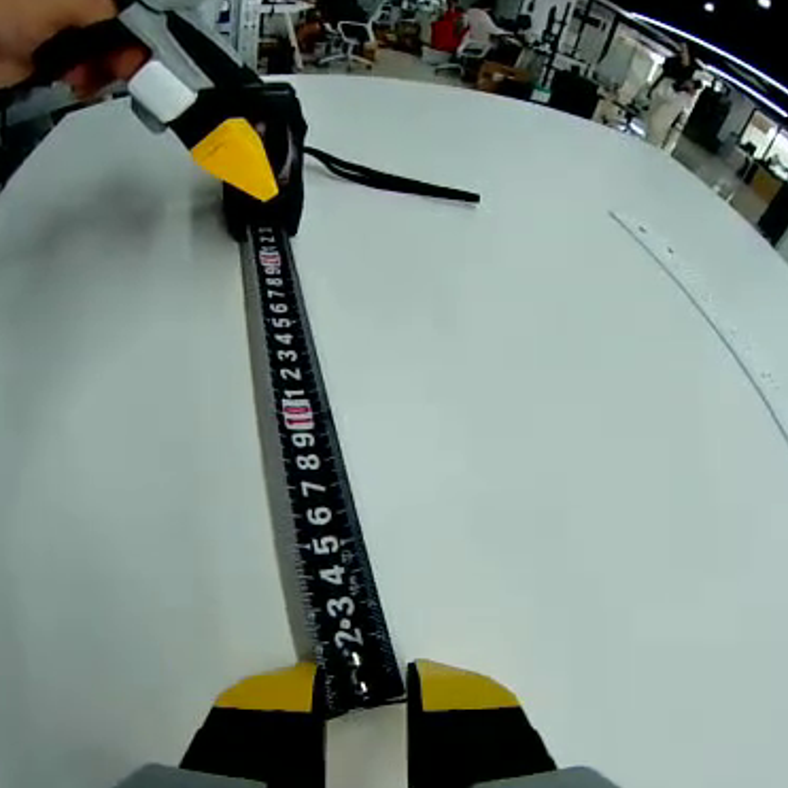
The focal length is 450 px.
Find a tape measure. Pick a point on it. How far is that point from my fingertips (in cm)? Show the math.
Where the fingertips would meet: at (383, 661), depth ≈ 12.5 cm
Tape measure: at (317, 532), depth ≈ 13.8 cm
Forward = object depth − fingertip depth = 13.8 − 12.5 = 1.3 cm
Right of the fingertips ≈ -2.0 cm
Down from the fingertips ≈ -3.8 cm
Distance = √(forward² + right² + down²) = √(1.3² + (-2.0)² + (-3.8)²) = 4.5 cm
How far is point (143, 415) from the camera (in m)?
0.16
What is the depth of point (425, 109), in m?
0.42
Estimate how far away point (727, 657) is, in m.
0.14
